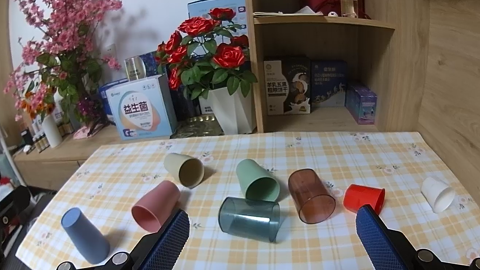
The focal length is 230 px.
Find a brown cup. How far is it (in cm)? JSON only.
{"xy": [313, 201], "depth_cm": 36.6}
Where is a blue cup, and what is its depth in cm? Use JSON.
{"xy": [87, 237], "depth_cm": 28.6}
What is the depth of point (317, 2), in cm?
65.2
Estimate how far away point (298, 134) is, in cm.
69.3
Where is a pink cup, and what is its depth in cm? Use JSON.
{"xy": [153, 208], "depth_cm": 36.4}
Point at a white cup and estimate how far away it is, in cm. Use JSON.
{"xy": [439, 195], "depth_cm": 35.2}
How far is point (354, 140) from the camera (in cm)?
64.1
